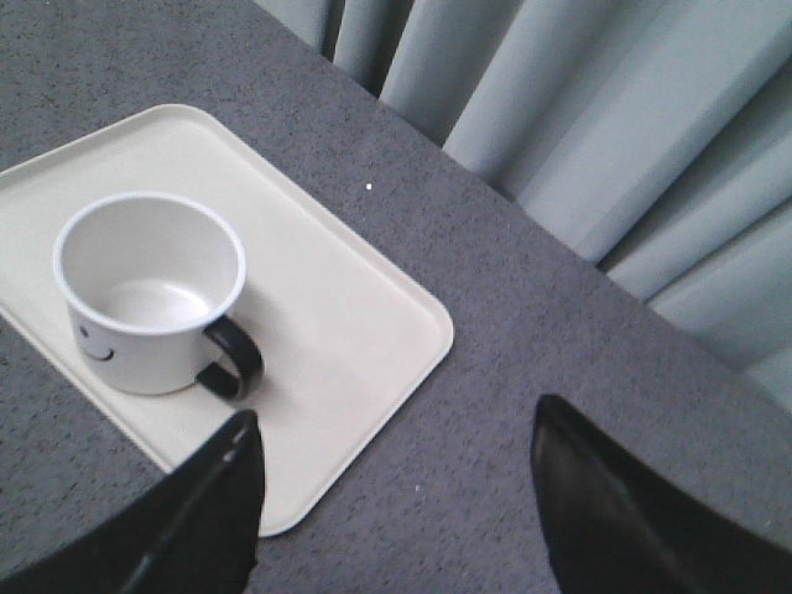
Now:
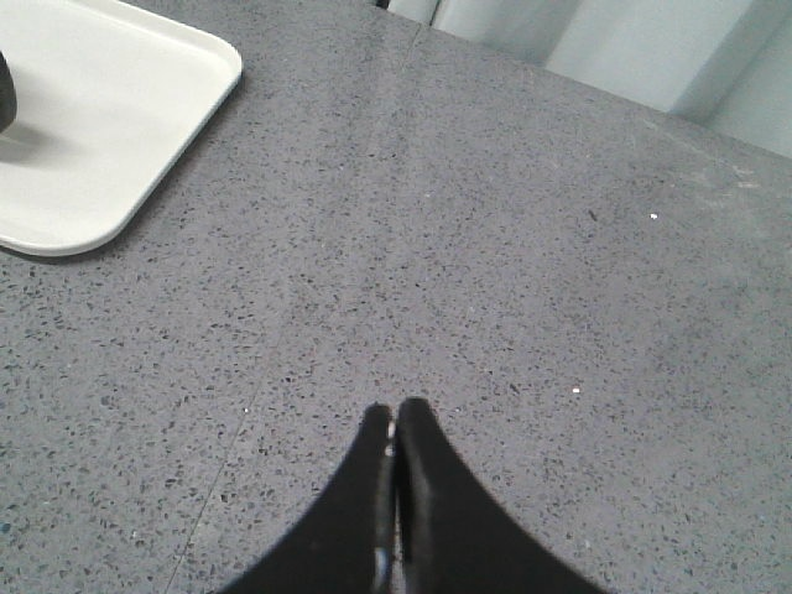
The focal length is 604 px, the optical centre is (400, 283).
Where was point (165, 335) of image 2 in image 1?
out of view
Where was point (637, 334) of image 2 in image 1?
out of view
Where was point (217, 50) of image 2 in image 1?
[435, 315]
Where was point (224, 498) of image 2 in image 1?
out of view
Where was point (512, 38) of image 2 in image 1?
[730, 347]
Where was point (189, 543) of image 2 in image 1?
out of view
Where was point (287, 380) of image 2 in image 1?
out of view
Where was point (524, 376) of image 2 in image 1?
out of view
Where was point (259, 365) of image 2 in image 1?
out of view
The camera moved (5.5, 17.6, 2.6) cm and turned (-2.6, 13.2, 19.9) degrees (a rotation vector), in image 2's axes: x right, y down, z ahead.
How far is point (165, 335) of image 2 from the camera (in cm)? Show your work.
Match in image 1: out of view, so can't triangulate
Depth: about 28.5 cm
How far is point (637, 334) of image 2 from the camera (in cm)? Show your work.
Match in image 1: out of view, so can't triangulate
Depth: about 36.3 cm
